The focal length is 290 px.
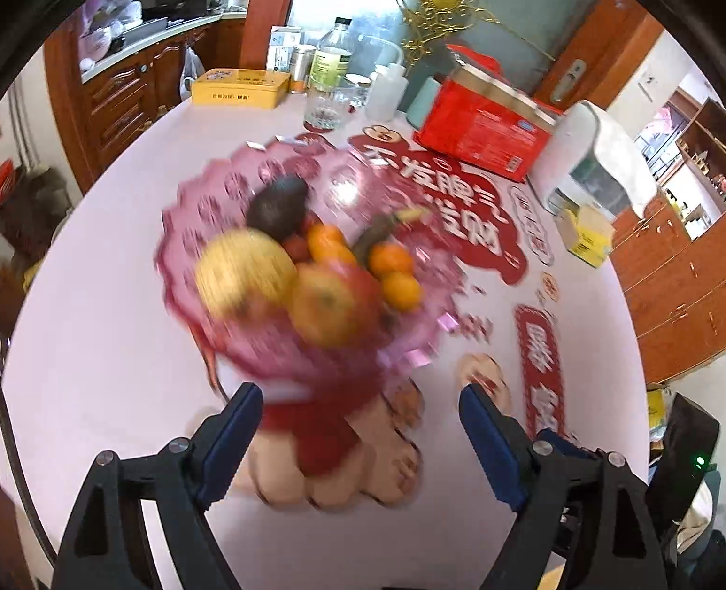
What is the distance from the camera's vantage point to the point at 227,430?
78 millimetres

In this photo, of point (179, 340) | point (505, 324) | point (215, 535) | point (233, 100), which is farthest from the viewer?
point (233, 100)

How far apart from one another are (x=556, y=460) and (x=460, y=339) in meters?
0.260

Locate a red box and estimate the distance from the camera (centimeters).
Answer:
[481,129], 45.5 centimeters

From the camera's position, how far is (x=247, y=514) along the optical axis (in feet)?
0.558

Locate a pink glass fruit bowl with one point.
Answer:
[190, 236]

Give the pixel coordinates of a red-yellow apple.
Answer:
(331, 302)

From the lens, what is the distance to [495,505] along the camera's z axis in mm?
228

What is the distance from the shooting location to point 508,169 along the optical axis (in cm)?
54.1

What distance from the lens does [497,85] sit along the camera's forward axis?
1.275 ft

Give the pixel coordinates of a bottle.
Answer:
(331,58)

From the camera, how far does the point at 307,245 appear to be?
27.4cm

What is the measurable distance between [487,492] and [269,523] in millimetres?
220

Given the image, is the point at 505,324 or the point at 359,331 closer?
the point at 359,331

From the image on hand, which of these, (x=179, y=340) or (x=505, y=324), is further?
(x=505, y=324)

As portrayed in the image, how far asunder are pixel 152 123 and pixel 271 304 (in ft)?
5.195

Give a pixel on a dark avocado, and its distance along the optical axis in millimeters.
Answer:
(277,206), 250 millimeters

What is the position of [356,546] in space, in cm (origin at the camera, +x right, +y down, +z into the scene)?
(-0.4, 21.6, 17.9)

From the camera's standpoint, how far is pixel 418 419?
0.255 metres

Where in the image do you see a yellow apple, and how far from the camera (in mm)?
(244, 269), 174 mm

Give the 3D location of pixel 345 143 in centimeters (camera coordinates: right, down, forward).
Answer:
(-2.8, -25.5, 43.8)

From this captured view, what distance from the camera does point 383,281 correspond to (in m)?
0.258

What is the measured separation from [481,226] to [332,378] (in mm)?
372
